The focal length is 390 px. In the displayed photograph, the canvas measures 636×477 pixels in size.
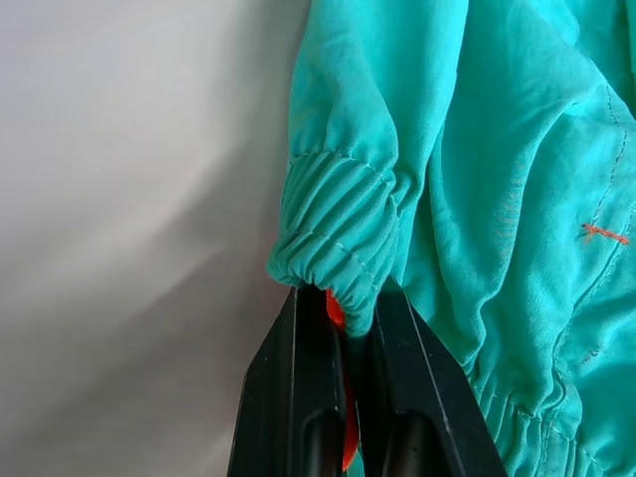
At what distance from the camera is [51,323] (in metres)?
0.079

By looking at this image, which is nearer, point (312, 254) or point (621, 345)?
point (312, 254)

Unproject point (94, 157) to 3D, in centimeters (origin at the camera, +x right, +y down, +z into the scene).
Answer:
(-4.8, -1.7, 8.3)

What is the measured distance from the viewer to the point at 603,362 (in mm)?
115

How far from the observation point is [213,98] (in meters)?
0.095

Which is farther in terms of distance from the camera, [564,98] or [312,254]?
[564,98]

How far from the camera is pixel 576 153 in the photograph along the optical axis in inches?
4.10

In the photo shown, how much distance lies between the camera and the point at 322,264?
0.224 ft

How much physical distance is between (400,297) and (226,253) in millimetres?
45

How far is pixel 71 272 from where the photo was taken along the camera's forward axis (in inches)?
3.18

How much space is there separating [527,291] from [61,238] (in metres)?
0.114

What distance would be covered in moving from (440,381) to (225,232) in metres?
0.059

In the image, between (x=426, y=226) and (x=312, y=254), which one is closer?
(x=312, y=254)

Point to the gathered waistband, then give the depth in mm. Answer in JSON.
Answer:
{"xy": [328, 247], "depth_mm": 70}

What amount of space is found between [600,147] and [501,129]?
35 mm

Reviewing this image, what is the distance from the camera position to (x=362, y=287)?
0.067 meters

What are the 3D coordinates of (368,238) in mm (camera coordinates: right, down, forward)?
(9, 0, 72)

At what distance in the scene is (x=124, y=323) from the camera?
0.085 m
